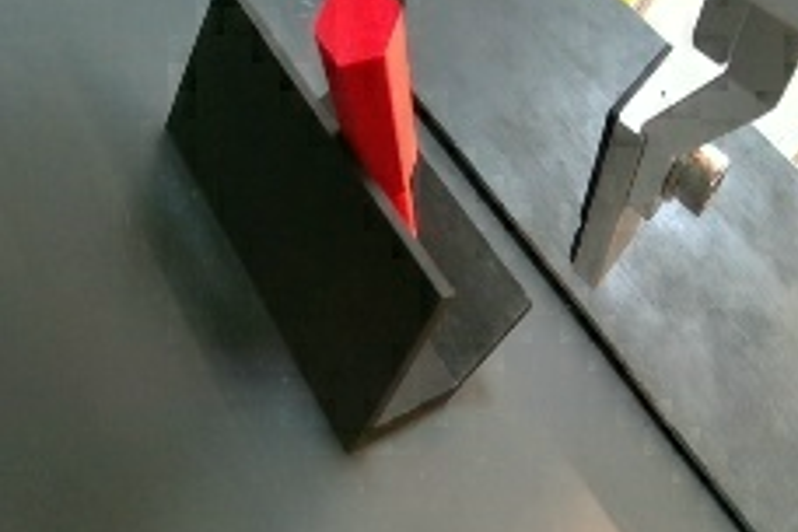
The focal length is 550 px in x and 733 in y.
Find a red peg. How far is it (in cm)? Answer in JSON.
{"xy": [358, 29], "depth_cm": 13.7}
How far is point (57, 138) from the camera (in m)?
0.165
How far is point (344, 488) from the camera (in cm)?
15.1
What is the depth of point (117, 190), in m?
0.167
